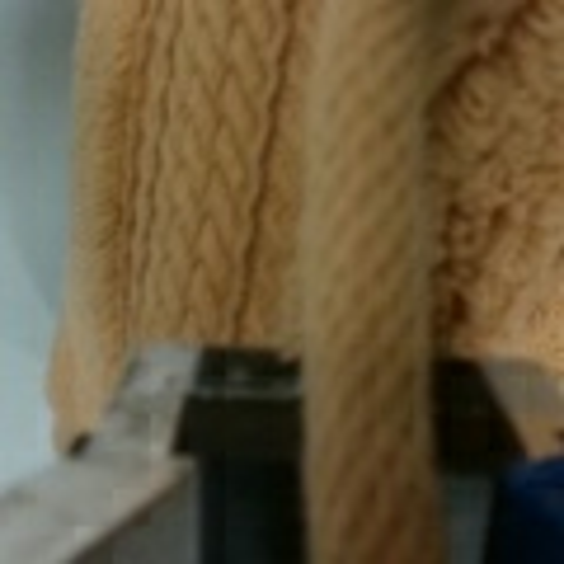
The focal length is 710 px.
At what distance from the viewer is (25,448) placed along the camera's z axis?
8.64 inches

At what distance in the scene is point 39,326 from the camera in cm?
20.0

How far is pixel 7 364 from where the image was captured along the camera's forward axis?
20.4cm

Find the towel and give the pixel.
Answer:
(354, 237)

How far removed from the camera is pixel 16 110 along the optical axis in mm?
168

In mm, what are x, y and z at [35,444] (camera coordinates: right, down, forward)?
(-82, 43, 220)

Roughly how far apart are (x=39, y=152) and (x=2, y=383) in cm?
7.1

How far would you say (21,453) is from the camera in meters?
0.220

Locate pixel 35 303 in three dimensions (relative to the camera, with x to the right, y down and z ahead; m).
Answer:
(-0.074, 0.000, 0.196)

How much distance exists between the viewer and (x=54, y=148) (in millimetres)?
176

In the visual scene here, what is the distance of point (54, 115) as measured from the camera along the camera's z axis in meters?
0.171

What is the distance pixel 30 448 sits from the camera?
0.220 metres
